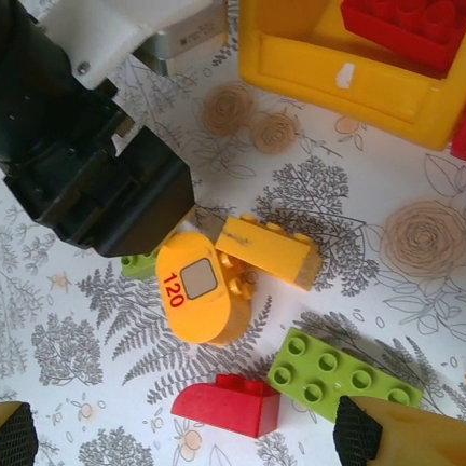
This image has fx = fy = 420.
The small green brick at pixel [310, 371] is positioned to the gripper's right.
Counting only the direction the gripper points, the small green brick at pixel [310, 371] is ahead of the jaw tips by 3.5 inches.
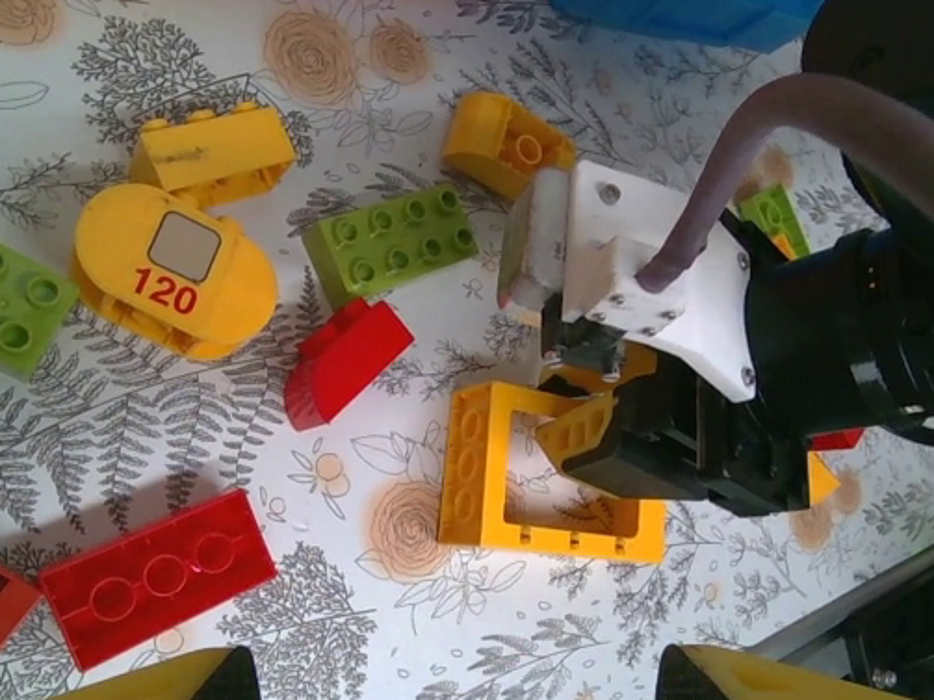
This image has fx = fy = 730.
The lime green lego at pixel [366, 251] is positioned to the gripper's left.
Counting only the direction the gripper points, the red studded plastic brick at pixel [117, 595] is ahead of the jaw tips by 4.0 inches.
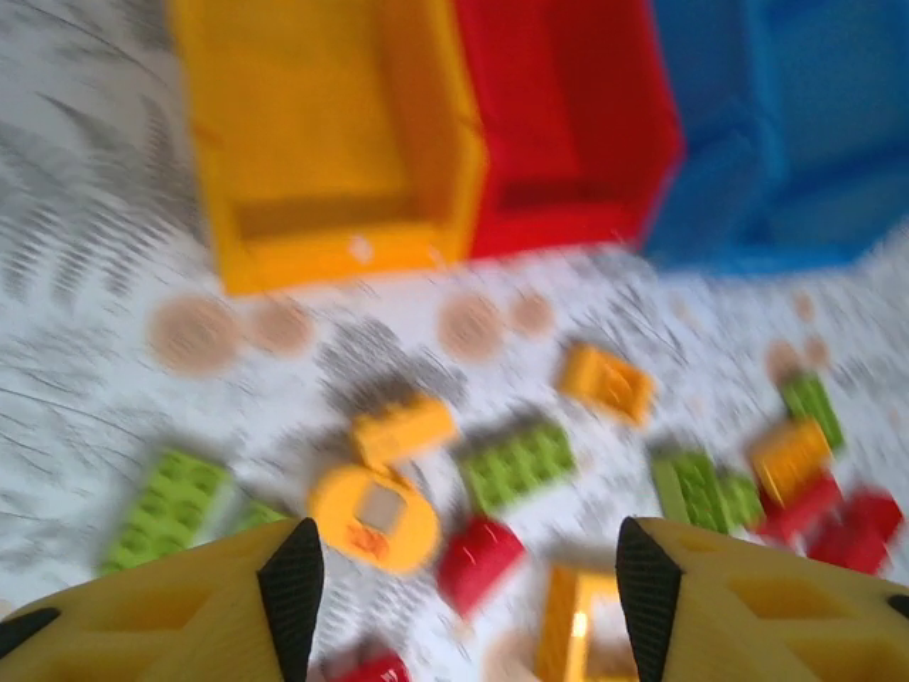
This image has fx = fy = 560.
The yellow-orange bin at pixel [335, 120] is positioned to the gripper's left.
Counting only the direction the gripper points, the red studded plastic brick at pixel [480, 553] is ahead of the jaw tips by 5.4 inches.
